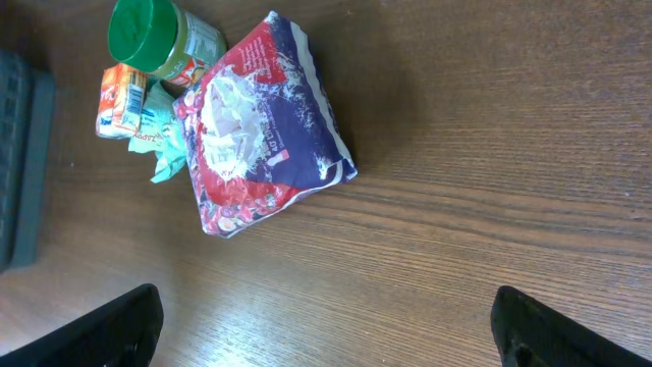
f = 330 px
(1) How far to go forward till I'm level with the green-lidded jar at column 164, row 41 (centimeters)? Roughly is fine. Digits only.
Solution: 23
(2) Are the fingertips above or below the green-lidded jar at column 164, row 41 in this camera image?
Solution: below
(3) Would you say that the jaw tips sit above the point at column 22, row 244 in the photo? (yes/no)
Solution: no
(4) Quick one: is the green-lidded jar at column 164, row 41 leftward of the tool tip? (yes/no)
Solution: yes
